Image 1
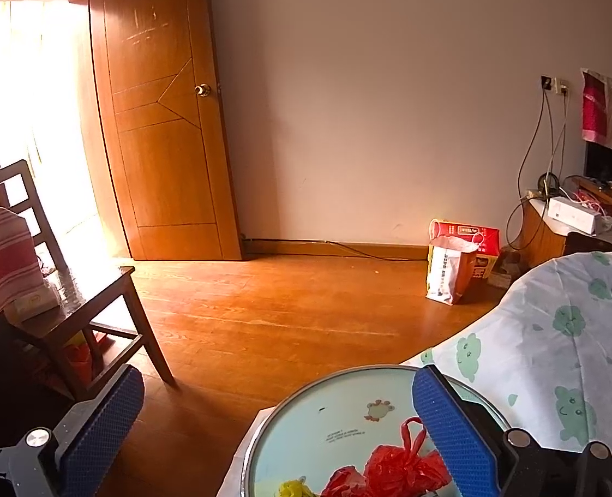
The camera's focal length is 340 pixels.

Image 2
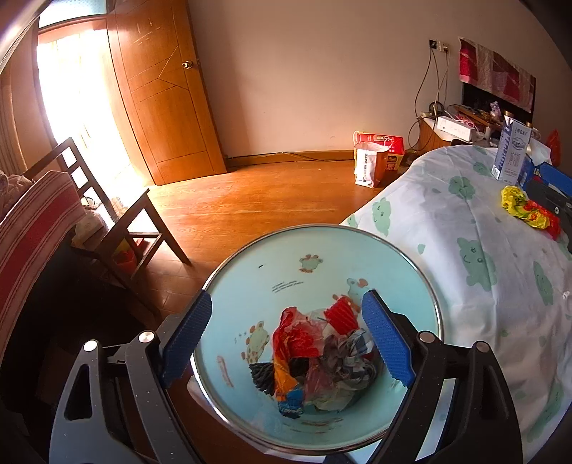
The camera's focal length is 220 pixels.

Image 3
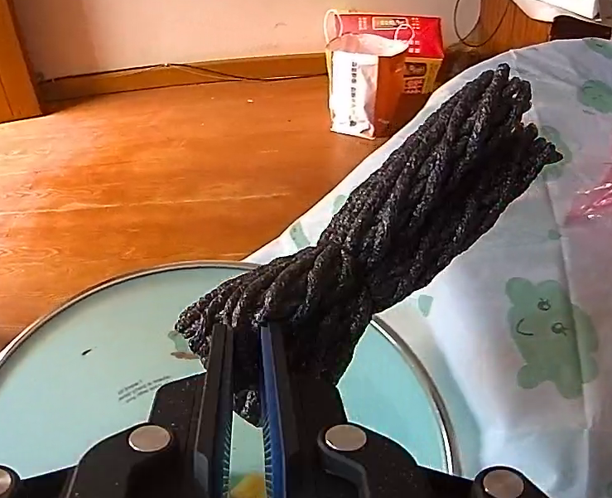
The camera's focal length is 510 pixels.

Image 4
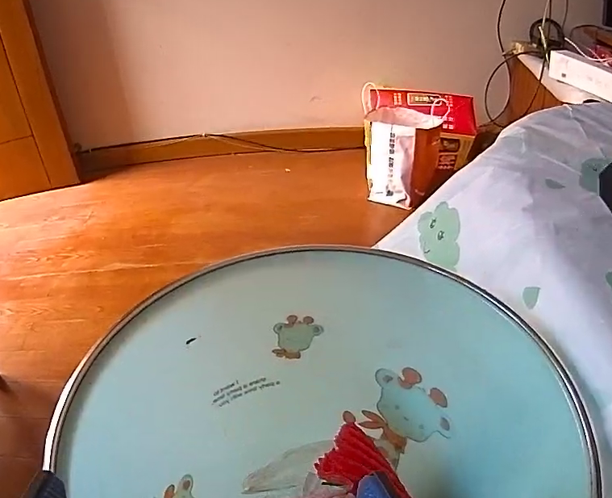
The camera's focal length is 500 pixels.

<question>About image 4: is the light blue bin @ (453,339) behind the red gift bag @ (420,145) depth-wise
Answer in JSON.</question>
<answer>{"value": false}</answer>
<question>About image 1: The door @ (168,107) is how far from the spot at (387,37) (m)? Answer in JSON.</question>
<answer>{"value_m": 1.17}</answer>
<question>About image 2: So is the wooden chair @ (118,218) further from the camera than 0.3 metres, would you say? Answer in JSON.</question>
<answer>{"value": true}</answer>
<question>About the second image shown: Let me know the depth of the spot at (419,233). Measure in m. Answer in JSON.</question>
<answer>{"value_m": 0.22}</answer>
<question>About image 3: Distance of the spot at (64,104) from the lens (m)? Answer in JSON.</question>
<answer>{"value_m": 1.66}</answer>
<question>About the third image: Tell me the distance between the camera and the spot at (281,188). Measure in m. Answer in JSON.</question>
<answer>{"value_m": 1.29}</answer>
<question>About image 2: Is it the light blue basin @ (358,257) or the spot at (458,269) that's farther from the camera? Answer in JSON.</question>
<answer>{"value": "light blue basin @ (358,257)"}</answer>
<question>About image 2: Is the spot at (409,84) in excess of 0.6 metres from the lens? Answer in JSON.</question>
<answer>{"value": true}</answer>
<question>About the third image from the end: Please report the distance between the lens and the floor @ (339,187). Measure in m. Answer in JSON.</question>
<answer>{"value_m": 1.39}</answer>
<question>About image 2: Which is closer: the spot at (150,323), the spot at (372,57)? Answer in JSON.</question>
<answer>{"value": "spot at (150,323)"}</answer>
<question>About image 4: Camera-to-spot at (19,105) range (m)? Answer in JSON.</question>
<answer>{"value_m": 1.48}</answer>
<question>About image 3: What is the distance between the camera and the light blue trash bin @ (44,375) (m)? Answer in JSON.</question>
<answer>{"value_m": 0.24}</answer>
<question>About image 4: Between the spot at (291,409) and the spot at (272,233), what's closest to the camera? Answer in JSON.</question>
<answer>{"value": "spot at (291,409)"}</answer>
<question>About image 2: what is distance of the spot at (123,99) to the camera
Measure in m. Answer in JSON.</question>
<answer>{"value_m": 1.22}</answer>
